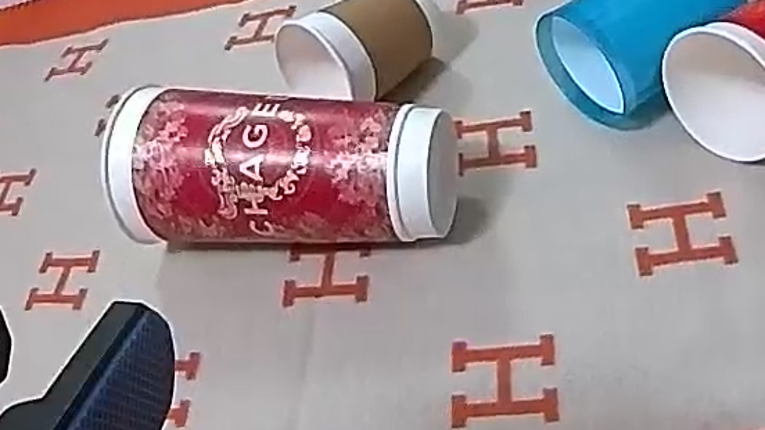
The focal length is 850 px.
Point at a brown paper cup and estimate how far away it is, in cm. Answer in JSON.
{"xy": [354, 39], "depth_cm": 47.5}
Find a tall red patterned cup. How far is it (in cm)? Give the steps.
Pixel: (282, 168)
Edges: (275, 247), (284, 96)
Span in the image = sqrt((284 - 275)**2 + (247 - 96)**2) = 151 px
True span ~ 7.6 cm
Distance from the camera = focal length * true span / span in the image = 850 * 7.6 / 151 = 42.8 cm
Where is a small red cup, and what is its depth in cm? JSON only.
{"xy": [746, 74], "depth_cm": 40.2}
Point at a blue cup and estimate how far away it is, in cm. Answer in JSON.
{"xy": [639, 36], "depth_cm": 43.5}
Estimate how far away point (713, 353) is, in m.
0.345
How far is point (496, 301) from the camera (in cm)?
39.1
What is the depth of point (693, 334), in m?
0.354
